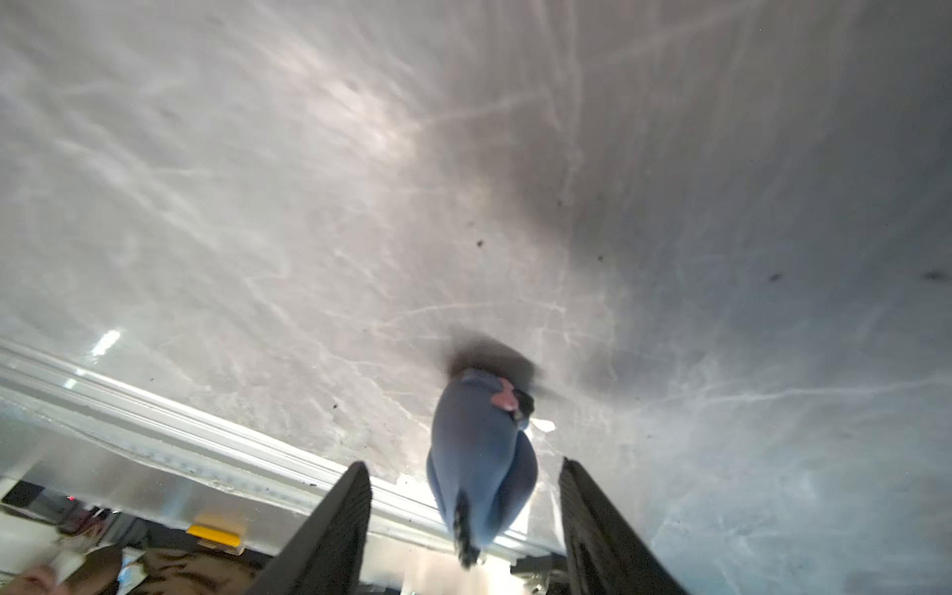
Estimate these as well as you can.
Prompt: Determine whether the grey-blue toy at (x=476, y=454) is within 32 mm of the end-effector fingertips.
Response: Yes

